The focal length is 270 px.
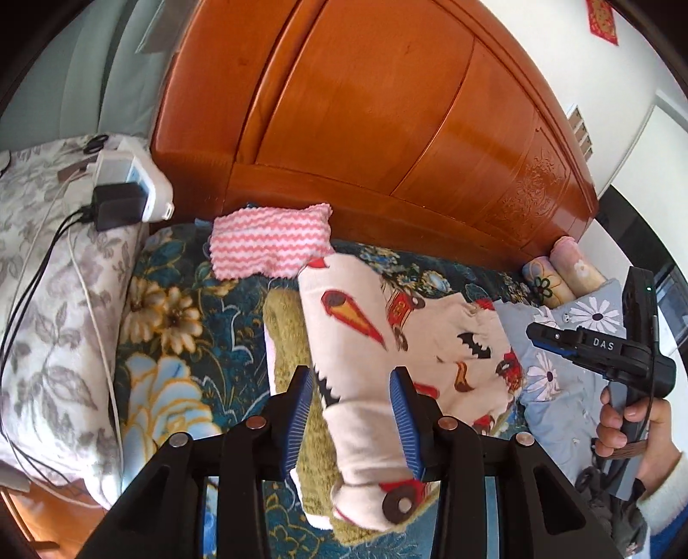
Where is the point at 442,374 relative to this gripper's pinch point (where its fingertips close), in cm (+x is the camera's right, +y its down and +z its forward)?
(8.7, 3.1, 9.5)

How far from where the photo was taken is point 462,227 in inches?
24.21

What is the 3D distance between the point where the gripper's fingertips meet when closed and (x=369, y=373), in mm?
34

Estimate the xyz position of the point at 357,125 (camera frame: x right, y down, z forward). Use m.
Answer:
(0.016, -0.279, 0.351)

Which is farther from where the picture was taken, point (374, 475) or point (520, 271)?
point (520, 271)

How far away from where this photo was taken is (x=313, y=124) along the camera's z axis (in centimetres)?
33.2

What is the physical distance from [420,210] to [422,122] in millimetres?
203

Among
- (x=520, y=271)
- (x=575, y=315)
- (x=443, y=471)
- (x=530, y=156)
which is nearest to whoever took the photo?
(x=443, y=471)

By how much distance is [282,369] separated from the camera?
0.209 meters

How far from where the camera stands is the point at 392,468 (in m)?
0.122

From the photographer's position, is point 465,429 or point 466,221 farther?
point 466,221

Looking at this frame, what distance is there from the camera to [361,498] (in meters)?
0.111

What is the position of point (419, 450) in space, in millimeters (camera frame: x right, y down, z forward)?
(22, 45, 70)

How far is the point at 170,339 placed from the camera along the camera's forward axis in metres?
0.255

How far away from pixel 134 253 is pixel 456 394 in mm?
420

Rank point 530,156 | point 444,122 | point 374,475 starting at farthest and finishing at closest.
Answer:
point 530,156
point 444,122
point 374,475

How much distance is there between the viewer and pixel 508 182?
20.59 inches

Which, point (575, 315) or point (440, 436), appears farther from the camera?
point (575, 315)

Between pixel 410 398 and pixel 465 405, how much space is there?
153mm

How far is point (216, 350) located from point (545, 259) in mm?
1172

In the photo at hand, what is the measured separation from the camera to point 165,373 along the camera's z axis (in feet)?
0.757

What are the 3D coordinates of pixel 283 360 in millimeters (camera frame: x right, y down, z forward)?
(-53, 47, 210)

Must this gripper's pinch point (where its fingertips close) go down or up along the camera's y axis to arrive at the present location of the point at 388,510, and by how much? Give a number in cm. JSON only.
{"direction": "down", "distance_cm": 7.3}

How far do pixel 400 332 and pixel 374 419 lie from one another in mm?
113

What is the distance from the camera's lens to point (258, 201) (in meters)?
0.411

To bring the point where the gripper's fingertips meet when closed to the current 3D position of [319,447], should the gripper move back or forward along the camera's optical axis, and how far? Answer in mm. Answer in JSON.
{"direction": "forward", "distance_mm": 30}

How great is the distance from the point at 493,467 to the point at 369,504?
3.08 inches
